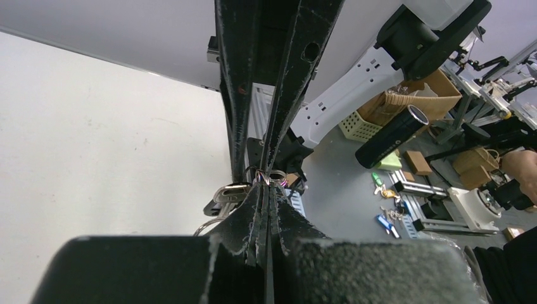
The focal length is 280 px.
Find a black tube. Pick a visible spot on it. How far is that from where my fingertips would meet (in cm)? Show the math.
Where the fingertips would meet: at (269, 188), depth ≈ 14.9 cm
Black tube: at (407, 123), depth ≈ 70.6 cm
Forward = object depth - fingertip depth = 70.6 - 14.9 = 55.7 cm
Right of the fingertips ≈ 35.1 cm
Down from the fingertips ≈ -10.0 cm
Straight-line distance = √(forward² + right² + down²) = √(55.7² + 35.1² + (-10.0)²) = 66.6 cm
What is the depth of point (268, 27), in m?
0.14
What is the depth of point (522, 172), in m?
0.76
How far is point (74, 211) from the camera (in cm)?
38.1
